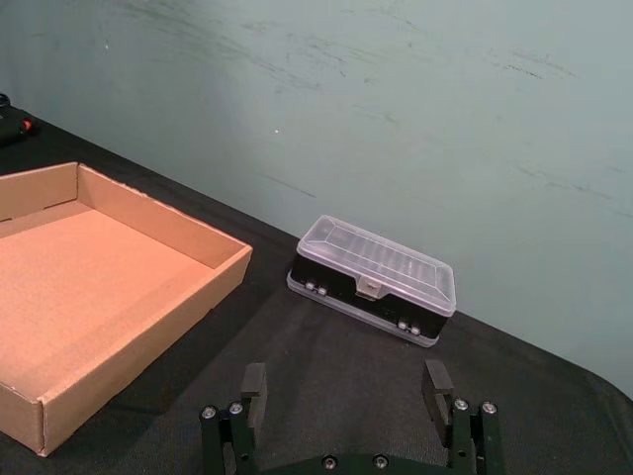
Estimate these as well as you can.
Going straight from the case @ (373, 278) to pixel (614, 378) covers 23.9 in.
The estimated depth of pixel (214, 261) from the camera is 14.3 in.
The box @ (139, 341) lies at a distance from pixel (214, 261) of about 5.6 in.
